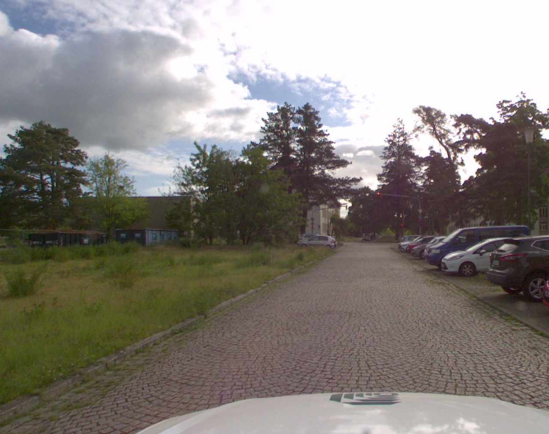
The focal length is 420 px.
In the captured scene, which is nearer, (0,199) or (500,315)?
(500,315)

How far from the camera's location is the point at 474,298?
10.0 meters

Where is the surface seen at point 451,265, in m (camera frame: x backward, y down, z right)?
(-15.34, 1.87, 7.00)

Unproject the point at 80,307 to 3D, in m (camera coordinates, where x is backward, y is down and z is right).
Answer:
(-9.57, 1.88, -3.83)

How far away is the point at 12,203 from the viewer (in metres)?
66.2

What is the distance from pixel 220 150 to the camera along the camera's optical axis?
41693 mm

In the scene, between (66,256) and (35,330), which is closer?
(35,330)

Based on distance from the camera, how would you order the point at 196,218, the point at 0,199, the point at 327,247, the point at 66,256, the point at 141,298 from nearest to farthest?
1. the point at 141,298
2. the point at 66,256
3. the point at 327,247
4. the point at 196,218
5. the point at 0,199

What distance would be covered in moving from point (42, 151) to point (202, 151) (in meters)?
37.8

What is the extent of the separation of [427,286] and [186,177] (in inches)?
1305

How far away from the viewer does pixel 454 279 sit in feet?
47.9

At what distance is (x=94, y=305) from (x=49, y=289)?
498cm

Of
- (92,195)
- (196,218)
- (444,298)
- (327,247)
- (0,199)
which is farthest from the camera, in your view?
(92,195)

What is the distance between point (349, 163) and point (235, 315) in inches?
2239

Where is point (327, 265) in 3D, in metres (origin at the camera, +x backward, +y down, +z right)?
(-21.97, 2.55, 2.99)

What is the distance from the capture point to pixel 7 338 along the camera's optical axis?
708 centimetres

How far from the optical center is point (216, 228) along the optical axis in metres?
40.1

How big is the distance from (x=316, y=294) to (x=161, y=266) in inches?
405

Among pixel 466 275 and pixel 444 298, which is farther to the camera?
pixel 466 275

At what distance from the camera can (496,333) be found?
6114mm

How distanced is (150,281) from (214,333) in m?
7.99

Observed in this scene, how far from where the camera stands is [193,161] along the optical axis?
144 ft

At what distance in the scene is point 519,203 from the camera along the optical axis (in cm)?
4844
